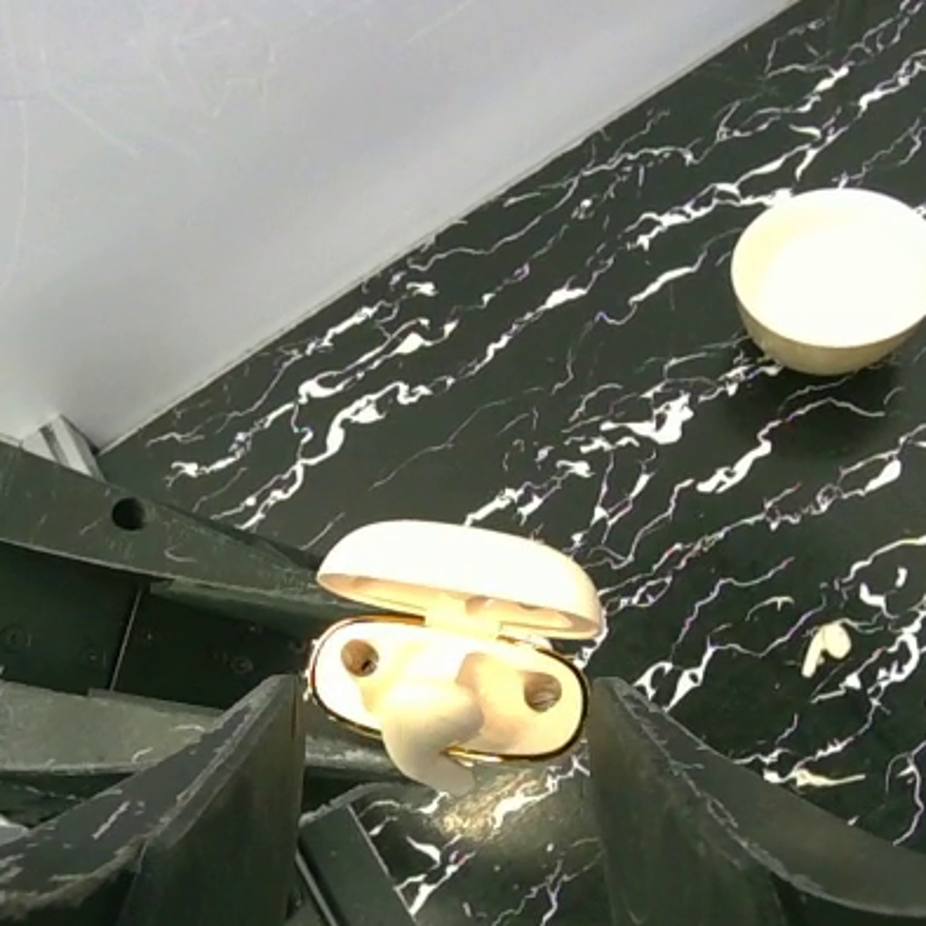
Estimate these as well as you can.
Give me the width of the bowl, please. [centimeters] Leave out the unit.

11.6

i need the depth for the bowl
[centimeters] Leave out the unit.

55.8

